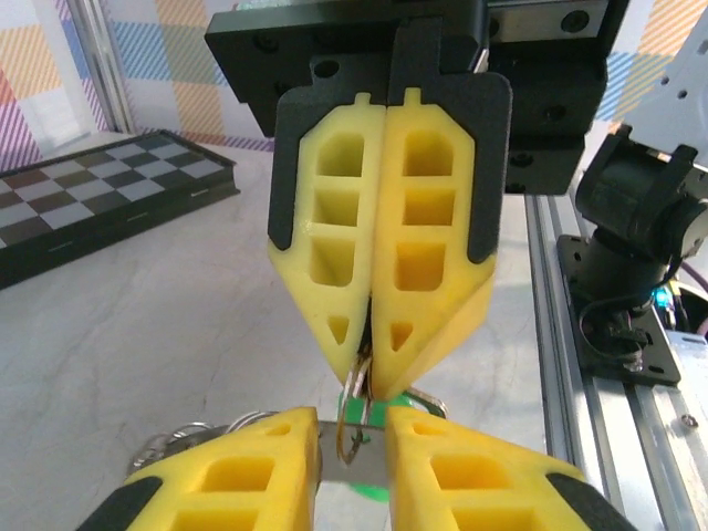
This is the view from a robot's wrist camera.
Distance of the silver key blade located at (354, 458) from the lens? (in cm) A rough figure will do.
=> 10 cm
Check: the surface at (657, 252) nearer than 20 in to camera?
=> yes
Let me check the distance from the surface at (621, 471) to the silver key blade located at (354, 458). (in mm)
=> 260 mm
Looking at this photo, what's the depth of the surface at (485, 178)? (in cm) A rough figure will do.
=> 9 cm
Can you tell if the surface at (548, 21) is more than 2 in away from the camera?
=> yes
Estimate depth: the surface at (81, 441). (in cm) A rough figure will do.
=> 28 cm
